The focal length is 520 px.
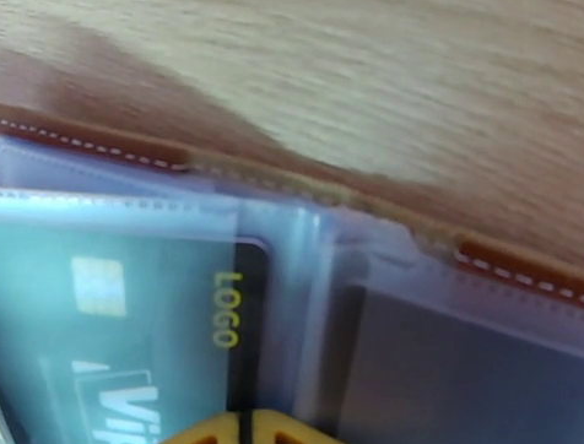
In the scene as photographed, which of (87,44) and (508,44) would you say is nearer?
(508,44)

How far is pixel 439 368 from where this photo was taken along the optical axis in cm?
7.4

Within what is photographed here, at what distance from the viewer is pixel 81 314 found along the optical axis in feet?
0.262

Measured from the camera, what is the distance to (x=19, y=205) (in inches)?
2.76

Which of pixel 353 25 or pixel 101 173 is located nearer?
pixel 353 25

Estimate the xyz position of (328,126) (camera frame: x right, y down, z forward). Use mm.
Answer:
(5, -13, 71)

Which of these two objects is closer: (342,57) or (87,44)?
(342,57)

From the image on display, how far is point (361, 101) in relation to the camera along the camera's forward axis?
6.7 centimetres

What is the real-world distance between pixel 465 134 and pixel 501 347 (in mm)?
31

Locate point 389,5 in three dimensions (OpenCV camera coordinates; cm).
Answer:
(1.3, -2.7, 6.0)

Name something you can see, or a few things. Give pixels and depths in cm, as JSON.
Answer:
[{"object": "raised pocket", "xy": [138, 330], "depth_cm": 8.1}]

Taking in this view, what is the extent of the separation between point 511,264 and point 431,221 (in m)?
0.013

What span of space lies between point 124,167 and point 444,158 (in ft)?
0.179

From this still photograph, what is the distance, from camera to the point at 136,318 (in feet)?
0.263

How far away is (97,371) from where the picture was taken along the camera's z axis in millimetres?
86

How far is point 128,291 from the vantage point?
7.8 cm

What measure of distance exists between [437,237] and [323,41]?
0.031 m

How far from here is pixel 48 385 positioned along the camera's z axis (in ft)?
0.289
